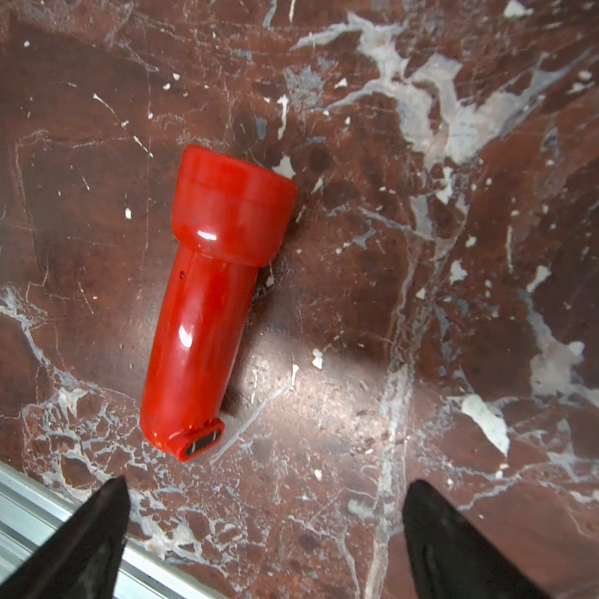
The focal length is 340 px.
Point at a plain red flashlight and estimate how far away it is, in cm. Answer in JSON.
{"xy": [232, 198], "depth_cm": 11.4}
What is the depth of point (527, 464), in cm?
14.1
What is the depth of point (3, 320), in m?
0.209
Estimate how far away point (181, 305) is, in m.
0.133
